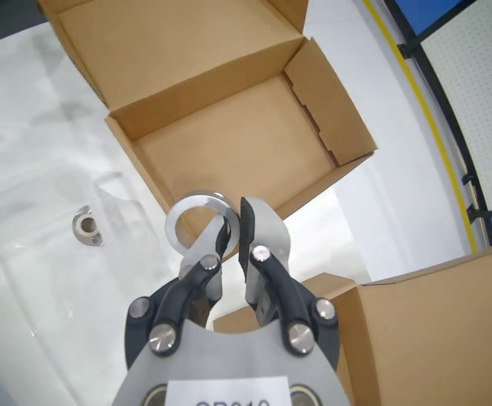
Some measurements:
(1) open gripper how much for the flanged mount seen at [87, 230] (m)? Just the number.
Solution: 0.031
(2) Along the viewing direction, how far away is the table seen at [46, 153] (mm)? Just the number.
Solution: 240
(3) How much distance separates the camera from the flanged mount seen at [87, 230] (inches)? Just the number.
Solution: 9.7
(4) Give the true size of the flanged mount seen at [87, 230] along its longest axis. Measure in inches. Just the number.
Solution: 2.0
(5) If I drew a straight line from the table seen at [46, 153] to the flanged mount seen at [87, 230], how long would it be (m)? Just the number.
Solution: 0.123
